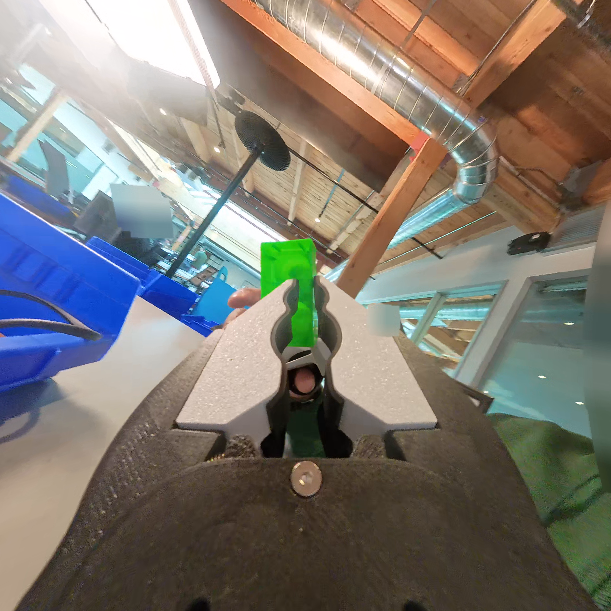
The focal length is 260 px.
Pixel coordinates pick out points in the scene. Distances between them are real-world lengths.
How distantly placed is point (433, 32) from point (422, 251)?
109.08 inches

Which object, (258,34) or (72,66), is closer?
(258,34)

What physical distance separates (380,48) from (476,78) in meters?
0.780

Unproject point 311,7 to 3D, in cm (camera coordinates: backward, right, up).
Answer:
(-151.5, 3.5, 176.1)

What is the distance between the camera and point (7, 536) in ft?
0.365

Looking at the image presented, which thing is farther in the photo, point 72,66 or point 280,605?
point 72,66

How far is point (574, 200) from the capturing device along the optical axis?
2.058 meters

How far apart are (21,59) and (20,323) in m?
0.698

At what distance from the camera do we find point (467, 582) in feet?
0.127

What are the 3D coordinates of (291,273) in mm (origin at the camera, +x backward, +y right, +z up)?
(-149, -8, 19)

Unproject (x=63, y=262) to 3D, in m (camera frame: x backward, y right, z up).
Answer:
(-0.226, -0.214, 0.038)

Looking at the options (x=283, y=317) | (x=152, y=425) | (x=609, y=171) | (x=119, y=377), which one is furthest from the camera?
(x=609, y=171)

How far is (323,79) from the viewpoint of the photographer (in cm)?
206.4

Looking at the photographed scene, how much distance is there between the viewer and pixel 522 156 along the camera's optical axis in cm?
214.6

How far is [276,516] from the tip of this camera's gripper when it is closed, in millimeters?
120

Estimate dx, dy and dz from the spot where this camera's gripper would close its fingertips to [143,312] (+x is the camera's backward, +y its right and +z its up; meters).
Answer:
(-0.384, -0.338, -0.031)

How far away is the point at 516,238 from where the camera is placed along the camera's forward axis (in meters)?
2.524

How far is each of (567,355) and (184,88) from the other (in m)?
2.396

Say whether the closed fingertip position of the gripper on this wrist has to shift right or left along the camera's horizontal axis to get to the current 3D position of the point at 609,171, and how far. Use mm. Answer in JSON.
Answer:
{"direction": "right", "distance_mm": 2258}

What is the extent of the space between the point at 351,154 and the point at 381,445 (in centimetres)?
253.7

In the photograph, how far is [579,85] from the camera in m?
1.740

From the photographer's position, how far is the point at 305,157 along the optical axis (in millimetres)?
3748

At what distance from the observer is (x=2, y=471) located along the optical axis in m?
0.132

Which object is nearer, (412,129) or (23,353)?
(23,353)

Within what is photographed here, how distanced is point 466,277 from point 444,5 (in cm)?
224.8

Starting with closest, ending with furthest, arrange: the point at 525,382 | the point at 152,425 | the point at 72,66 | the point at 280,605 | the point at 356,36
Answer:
the point at 280,605 → the point at 152,425 → the point at 356,36 → the point at 525,382 → the point at 72,66

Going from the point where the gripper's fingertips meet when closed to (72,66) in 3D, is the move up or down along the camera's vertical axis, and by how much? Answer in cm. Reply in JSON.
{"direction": "up", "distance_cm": 428.5}
